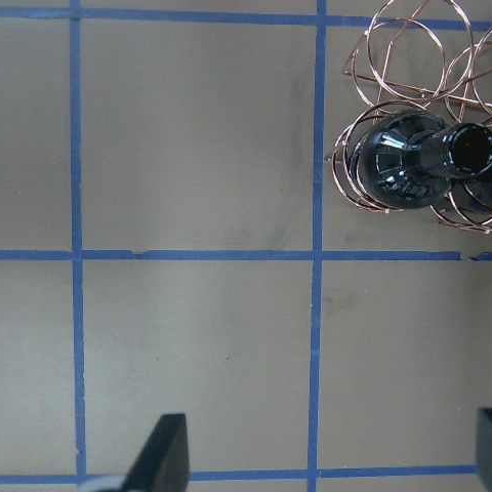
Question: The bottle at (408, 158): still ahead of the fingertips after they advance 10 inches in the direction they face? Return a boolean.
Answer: false

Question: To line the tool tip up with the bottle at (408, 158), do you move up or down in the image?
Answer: up

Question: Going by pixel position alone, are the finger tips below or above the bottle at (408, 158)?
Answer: below

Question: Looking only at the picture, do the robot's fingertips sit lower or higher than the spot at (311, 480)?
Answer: higher

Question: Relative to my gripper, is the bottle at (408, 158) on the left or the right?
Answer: right

